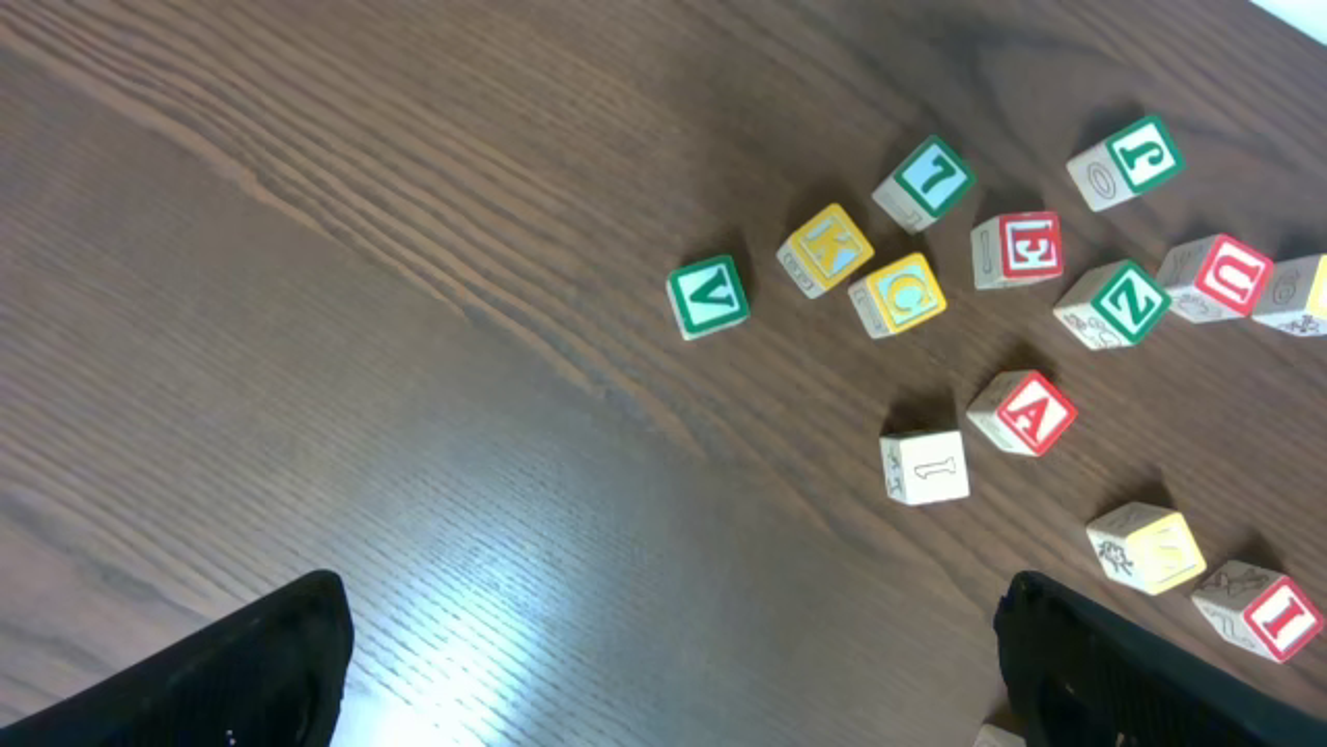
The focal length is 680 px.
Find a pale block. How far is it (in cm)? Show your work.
Pixel: (923, 455)
Endpoints: (886, 472), (964, 463)
Size in the image = √((964 − 886)² + (472 − 463)²) = 79 px
Physical size ≈ 3.5 cm
Distance from the camera = focal length × physical size ÷ size in the image = 680 × 3.5 ÷ 79 = 30.1 cm
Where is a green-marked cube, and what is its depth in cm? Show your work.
Pixel: (708, 297)
Endpoints: (672, 308), (741, 286)
Size in the image = √((741 − 672)² + (308 − 286)²) = 72 px
Physical size ≈ 3.3 cm
Distance from the camera = focal length × physical size ÷ size in the image = 680 × 3.3 ÷ 72 = 31.2 cm
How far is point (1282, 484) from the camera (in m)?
0.341
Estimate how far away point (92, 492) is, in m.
0.324
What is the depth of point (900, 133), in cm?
34.2
